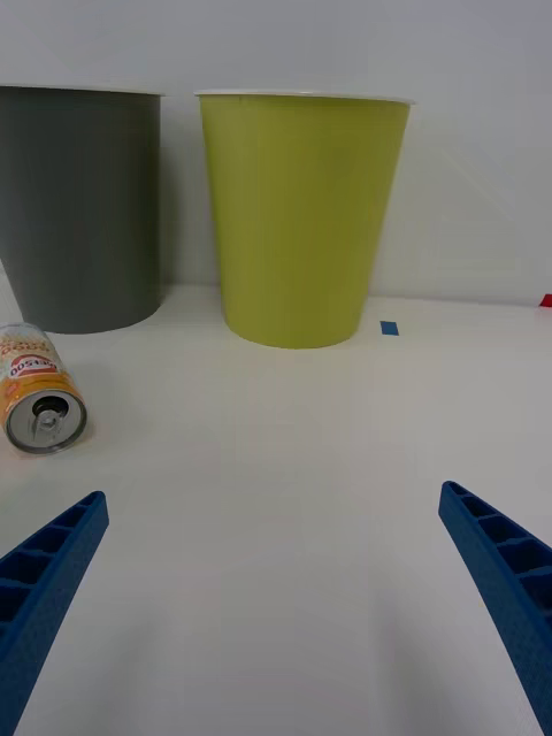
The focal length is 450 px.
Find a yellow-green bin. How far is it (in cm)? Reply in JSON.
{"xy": [299, 205], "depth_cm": 38.9}
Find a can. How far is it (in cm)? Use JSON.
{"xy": [39, 403], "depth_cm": 29.8}
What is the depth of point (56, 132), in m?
0.374
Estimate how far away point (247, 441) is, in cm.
33.5
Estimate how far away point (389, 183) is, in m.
0.421
